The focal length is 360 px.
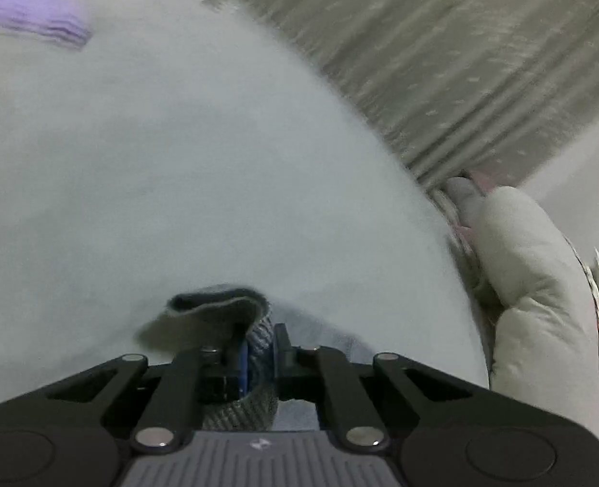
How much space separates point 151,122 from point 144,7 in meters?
0.302

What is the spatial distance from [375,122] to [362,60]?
1.256 feet

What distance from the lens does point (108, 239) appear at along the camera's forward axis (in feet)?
0.531

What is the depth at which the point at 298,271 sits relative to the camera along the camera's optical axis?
280 millimetres

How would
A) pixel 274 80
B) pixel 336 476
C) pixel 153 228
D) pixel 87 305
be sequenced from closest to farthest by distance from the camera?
pixel 336 476
pixel 87 305
pixel 153 228
pixel 274 80

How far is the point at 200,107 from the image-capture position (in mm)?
328

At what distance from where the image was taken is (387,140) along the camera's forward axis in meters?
2.085

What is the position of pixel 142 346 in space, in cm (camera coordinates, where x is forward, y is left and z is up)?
(14.4, 6.8, -4.5)

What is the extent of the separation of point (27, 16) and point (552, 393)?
818mm

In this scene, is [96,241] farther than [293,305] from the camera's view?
No

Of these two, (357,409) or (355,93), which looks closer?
(357,409)

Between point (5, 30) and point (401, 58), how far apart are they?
6.827ft

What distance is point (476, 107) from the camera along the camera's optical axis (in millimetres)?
1883

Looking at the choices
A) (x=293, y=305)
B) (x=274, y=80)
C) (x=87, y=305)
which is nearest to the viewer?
(x=87, y=305)

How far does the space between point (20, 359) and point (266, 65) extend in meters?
0.674

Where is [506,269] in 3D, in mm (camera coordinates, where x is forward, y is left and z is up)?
(755, -493, -58)

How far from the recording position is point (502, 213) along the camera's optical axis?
85.7 centimetres

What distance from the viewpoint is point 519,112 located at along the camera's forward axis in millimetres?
1821

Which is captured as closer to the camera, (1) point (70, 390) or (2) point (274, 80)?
(1) point (70, 390)

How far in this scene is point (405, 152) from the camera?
6.862 ft

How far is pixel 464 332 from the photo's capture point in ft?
1.928

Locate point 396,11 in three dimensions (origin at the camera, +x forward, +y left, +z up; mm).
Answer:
(1732, -594, 1335)

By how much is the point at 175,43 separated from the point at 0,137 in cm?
32.2
